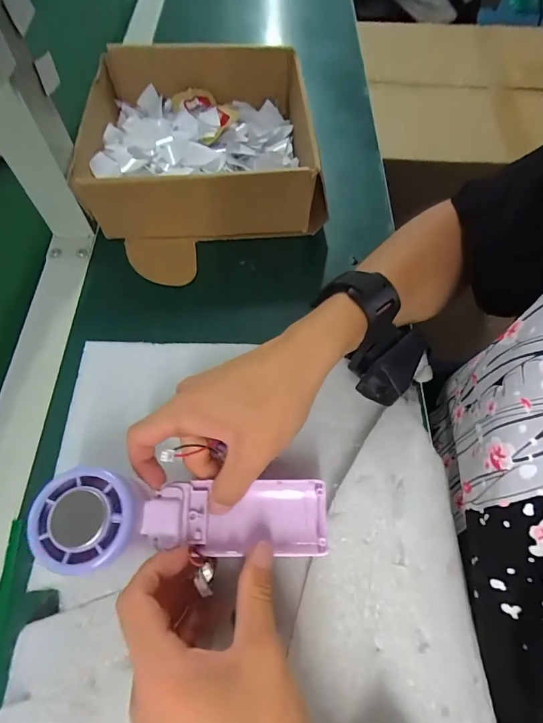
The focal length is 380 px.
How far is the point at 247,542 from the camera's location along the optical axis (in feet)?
0.775

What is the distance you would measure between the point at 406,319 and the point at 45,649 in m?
0.330

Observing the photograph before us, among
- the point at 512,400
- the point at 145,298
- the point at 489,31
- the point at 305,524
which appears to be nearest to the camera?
the point at 512,400

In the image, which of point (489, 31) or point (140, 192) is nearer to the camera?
point (140, 192)

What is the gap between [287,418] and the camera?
226 millimetres

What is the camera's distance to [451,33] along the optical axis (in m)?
0.734

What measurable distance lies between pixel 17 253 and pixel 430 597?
1.241 meters

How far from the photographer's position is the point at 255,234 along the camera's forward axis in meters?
0.380

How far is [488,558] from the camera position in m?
0.222

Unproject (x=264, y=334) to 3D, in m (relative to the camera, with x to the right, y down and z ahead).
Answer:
(-0.006, -0.023, 0.332)

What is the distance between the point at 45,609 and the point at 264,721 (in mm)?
159

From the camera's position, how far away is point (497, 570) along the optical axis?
8.58 inches

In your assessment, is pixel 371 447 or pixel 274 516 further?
pixel 371 447

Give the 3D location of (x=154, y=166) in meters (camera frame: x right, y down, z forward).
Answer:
(-0.112, -0.185, 0.365)

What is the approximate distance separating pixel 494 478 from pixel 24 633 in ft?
0.961

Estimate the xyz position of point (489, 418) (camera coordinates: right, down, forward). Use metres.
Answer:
(0.128, 0.033, 0.225)

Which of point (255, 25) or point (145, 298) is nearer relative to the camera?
point (145, 298)

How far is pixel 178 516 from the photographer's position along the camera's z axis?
0.231m

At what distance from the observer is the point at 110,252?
0.363m

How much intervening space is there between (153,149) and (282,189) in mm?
142

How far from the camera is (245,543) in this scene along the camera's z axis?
236 mm

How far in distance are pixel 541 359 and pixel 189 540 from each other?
8.78 inches

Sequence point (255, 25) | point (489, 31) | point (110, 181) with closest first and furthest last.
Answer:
point (110, 181) < point (489, 31) < point (255, 25)
